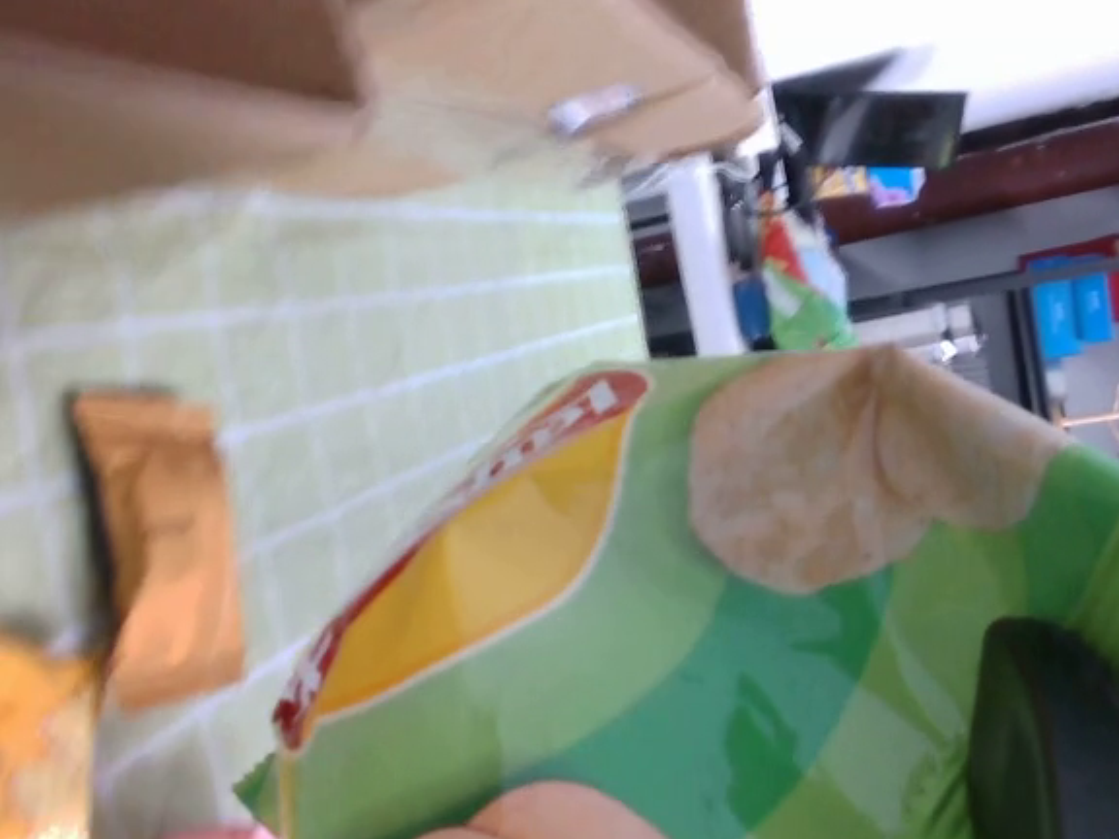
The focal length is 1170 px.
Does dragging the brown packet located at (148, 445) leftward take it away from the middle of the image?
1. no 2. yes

2.

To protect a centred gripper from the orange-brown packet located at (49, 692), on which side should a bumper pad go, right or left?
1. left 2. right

1.

